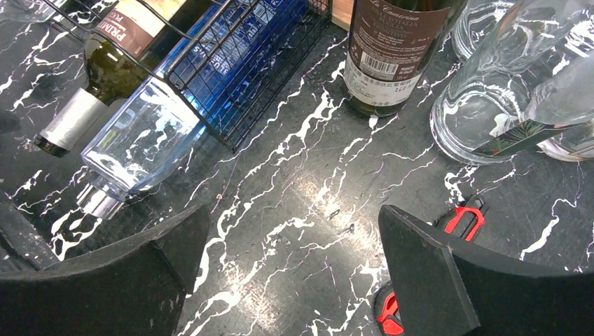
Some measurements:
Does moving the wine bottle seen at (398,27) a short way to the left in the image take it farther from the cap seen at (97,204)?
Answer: no
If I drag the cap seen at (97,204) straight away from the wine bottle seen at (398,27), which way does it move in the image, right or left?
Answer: left
